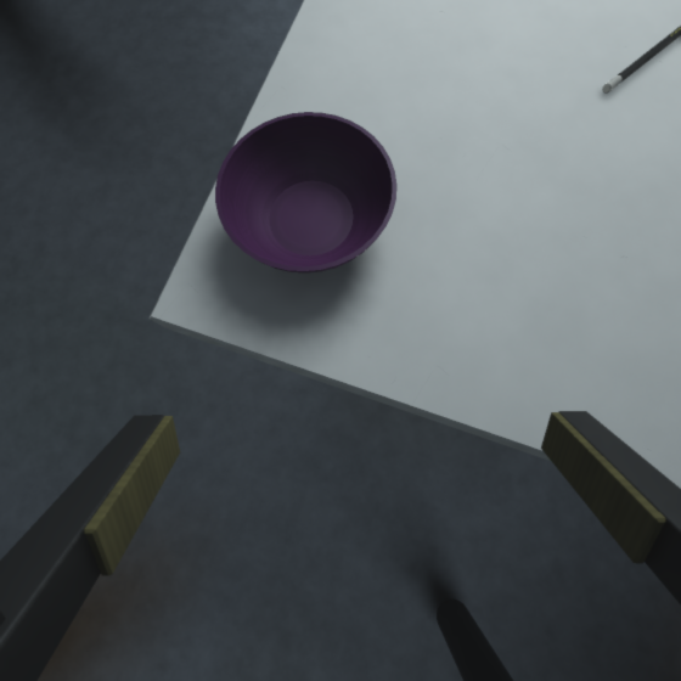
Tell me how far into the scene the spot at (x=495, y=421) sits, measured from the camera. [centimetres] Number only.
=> 22.9
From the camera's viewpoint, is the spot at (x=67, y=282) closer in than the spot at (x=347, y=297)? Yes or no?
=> no
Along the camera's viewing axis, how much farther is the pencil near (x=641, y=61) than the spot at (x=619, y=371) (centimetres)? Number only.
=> 5.0
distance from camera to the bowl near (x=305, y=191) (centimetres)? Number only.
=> 26.7
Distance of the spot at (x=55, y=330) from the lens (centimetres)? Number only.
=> 118.6
